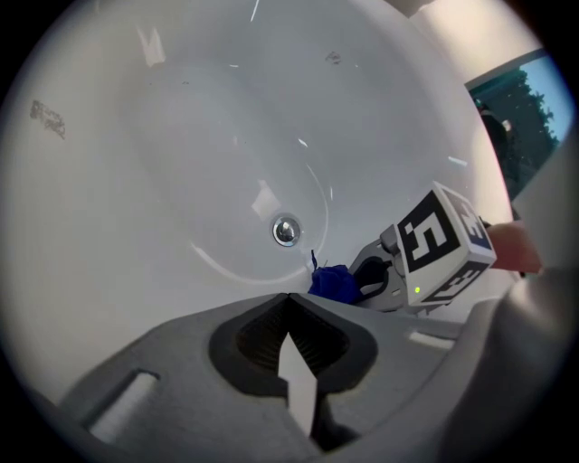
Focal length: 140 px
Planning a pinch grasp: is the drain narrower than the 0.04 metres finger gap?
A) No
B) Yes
A) No
